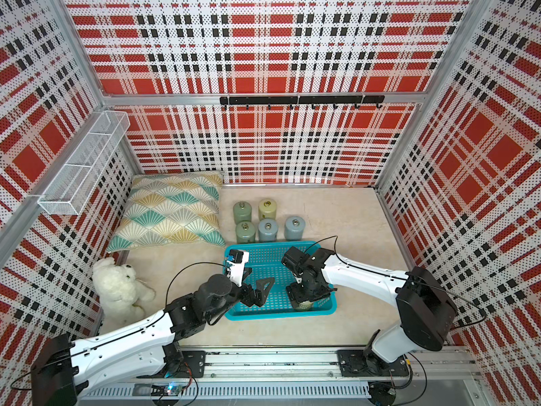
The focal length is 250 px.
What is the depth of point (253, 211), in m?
1.060
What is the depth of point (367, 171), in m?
1.214
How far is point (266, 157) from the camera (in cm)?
117.7
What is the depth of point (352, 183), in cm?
127.1
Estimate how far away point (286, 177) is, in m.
1.280
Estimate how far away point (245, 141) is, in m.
1.105
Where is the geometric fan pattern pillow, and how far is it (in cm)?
(178, 208), 93.6 cm
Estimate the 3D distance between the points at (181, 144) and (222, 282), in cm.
74.9
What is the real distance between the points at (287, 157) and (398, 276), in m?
0.796
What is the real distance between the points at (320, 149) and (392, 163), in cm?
33.8
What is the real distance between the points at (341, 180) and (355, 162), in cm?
11.7
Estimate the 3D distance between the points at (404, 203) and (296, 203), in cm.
46.7
